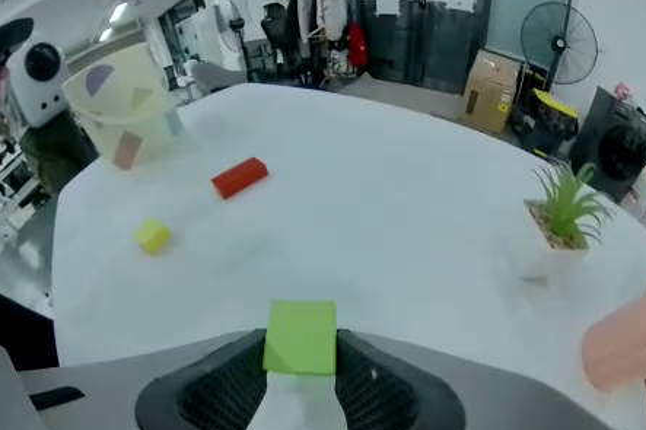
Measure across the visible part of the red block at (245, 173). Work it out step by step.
Physical size ≈ 6.0 cm
Edges: (218, 189), (263, 163)
Size in the image = √((263 − 218)² + (189 − 163)²) = 52 px
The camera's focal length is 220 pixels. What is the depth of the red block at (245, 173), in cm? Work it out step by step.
Distance = focal length × physical size ÷ size in the image = 220 × 6.0 ÷ 52 = 25.4 cm
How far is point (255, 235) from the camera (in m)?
0.199
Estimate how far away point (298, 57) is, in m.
2.085
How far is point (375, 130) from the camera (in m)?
0.310
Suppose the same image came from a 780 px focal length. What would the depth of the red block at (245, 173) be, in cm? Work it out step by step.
Distance = focal length × physical size ÷ size in the image = 780 × 6.0 ÷ 52 = 90.0 cm
